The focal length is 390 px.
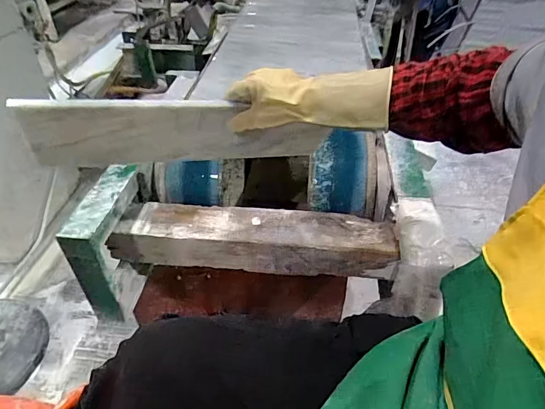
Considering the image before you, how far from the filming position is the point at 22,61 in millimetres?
1415

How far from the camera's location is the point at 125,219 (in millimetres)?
804

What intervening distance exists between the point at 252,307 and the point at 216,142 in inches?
25.57

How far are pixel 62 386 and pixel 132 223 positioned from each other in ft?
2.384

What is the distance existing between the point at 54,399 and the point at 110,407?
3.124ft

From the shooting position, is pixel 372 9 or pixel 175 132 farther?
pixel 372 9

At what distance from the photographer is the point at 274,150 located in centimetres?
67.8

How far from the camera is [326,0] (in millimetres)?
1669

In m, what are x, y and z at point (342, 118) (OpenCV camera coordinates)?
(0.089, -0.110, 0.499)

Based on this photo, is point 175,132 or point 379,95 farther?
point 175,132

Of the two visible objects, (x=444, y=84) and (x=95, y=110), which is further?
(x=95, y=110)

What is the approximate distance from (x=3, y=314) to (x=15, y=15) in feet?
3.444

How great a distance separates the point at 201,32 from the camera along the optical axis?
6.263 ft

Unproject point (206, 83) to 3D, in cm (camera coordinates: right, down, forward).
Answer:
(-18.9, -34.5, 111.6)

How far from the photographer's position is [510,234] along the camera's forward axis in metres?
0.257

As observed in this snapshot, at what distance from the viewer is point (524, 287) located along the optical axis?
0.243m

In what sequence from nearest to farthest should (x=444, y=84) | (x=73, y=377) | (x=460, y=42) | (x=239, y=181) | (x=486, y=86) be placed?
(x=486, y=86) < (x=444, y=84) < (x=239, y=181) < (x=73, y=377) < (x=460, y=42)

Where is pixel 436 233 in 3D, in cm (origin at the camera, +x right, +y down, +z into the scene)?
(26.0, 4.6, 61.8)

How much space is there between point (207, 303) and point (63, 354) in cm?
54.0

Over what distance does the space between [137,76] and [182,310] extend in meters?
1.355

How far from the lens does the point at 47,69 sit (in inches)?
87.69

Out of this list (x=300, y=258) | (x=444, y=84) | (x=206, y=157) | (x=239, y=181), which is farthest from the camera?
(x=239, y=181)

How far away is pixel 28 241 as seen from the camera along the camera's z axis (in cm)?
149.1
